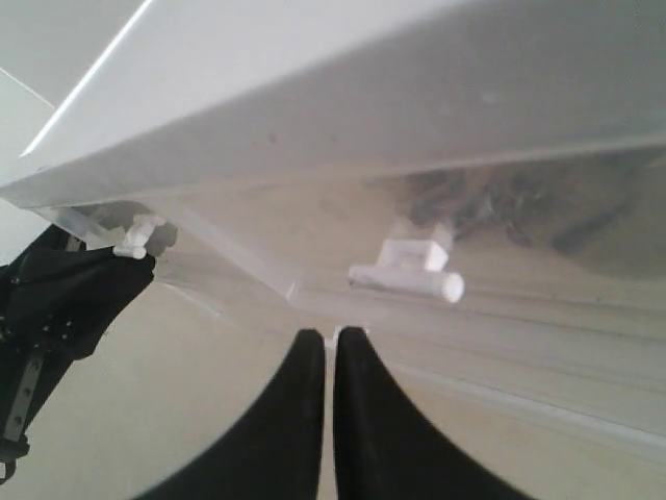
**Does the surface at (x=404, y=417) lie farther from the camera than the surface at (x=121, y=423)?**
No

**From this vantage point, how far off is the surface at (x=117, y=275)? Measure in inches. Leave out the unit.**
10.9

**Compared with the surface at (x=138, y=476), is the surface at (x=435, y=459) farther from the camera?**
No

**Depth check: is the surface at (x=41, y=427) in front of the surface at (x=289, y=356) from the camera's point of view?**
No

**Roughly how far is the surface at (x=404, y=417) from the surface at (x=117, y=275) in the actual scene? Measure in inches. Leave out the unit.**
9.2

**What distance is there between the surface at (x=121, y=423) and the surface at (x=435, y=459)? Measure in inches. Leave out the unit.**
21.0

